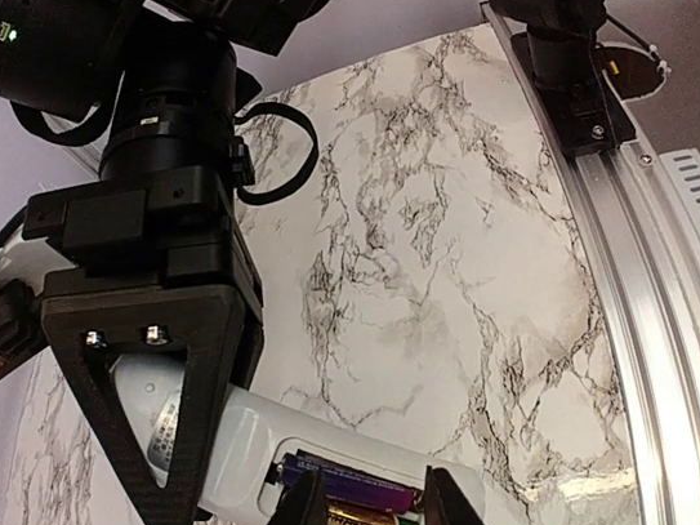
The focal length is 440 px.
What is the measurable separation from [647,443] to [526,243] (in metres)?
0.165

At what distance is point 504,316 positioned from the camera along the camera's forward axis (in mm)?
282

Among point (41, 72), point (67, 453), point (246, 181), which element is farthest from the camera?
point (67, 453)

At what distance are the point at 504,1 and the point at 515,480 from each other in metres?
0.348

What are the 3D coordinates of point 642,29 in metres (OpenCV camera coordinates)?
(0.323, -0.261, 0.359)

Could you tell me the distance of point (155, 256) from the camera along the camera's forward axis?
4.60 inches

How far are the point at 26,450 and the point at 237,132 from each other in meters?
0.529

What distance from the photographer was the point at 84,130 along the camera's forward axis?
0.540ft

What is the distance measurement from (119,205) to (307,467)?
0.095m

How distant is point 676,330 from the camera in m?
0.221

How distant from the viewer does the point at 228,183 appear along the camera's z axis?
0.163 m

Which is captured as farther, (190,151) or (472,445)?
(472,445)

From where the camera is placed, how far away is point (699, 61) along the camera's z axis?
307 millimetres

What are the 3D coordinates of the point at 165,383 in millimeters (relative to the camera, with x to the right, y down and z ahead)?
(-61, 40, 131)

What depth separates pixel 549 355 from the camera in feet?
0.836

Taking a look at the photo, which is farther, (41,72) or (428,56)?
(428,56)

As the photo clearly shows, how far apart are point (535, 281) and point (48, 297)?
28.2 cm

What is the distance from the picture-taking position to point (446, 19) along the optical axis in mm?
514

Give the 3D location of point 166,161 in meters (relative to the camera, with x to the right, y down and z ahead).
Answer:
(-0.064, -0.035, 0.140)

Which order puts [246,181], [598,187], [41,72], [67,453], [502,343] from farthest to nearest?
1. [67,453]
2. [598,187]
3. [502,343]
4. [246,181]
5. [41,72]

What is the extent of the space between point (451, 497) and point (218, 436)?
0.081 metres

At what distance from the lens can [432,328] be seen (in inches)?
11.87

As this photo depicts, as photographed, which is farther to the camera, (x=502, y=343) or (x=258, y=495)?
(x=502, y=343)
